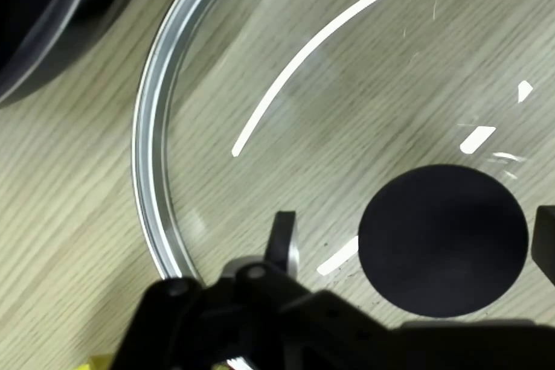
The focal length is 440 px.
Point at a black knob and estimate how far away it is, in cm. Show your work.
Position in the image: (442, 241)
Edges: (358, 241), (528, 241)
Span in the image = 528 - 358 = 170 px
Physical span ≈ 5.7 cm
Distance = focal length × physical span / span in the image = 440 × 5.7 / 170 = 14.8 cm
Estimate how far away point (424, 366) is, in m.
0.074
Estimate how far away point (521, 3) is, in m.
0.189
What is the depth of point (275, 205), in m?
0.227
